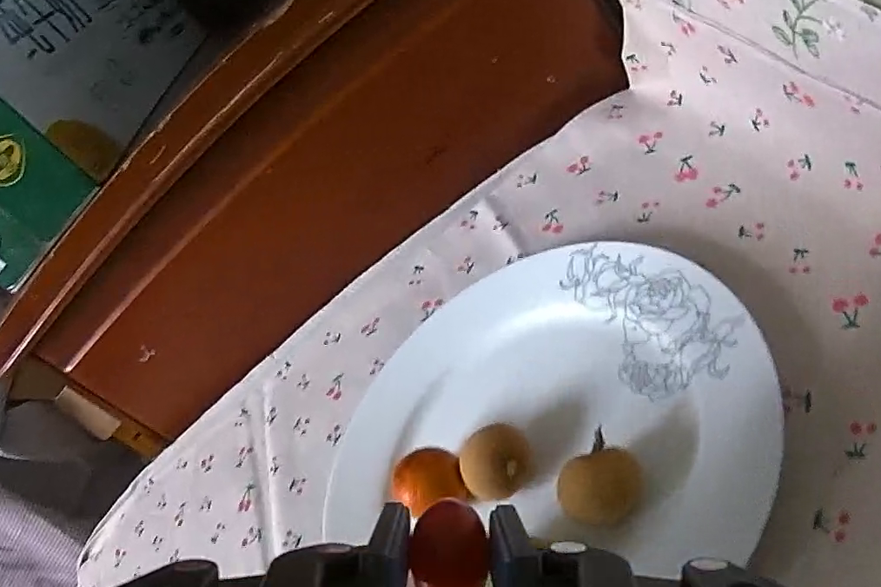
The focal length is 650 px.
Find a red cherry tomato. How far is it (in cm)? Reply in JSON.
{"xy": [451, 550], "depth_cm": 13.4}
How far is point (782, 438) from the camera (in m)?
0.188
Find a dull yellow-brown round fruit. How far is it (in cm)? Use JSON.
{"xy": [494, 459], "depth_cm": 24.3}
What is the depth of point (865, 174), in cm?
21.0
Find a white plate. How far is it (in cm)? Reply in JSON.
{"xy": [629, 338], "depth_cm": 26.1}
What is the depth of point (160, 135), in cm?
30.5
